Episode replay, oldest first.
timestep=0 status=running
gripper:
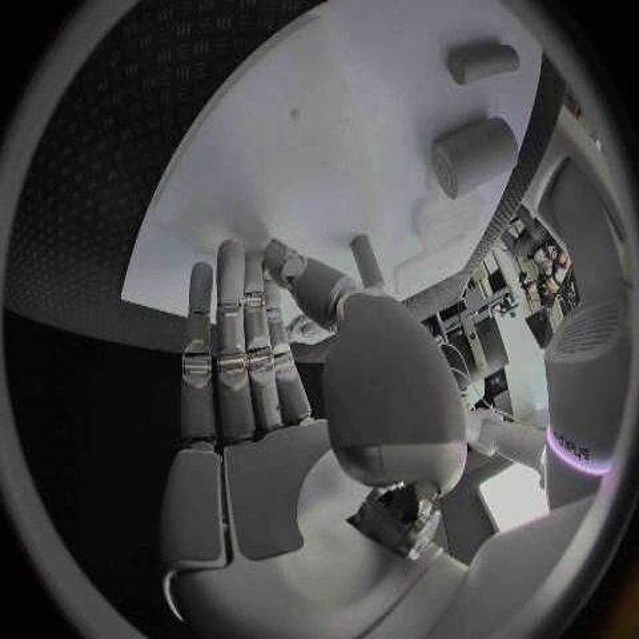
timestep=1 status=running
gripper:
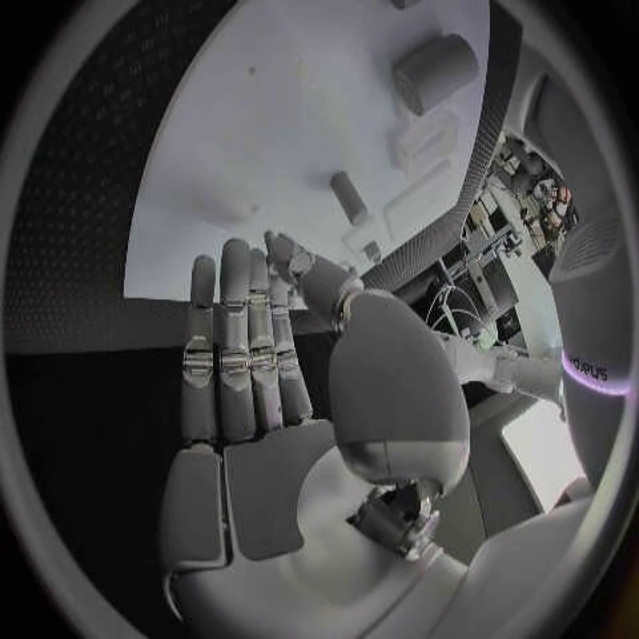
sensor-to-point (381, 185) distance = 17.1 cm
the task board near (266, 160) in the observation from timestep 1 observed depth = 10.2 cm
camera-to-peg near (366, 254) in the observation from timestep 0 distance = 12.9 cm
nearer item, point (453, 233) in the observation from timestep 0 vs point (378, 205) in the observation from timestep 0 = point (378, 205) in the observation from timestep 0
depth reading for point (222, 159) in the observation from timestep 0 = 6.8 cm
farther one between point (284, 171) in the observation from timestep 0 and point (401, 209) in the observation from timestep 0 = point (401, 209) in the observation from timestep 0
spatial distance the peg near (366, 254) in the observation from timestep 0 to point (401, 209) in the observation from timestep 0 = 5.1 cm
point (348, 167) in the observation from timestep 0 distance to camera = 9.1 cm
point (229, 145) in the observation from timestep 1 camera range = 8.2 cm
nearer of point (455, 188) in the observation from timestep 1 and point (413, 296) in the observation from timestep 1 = point (455, 188) in the observation from timestep 1
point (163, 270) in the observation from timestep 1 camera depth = 12.9 cm
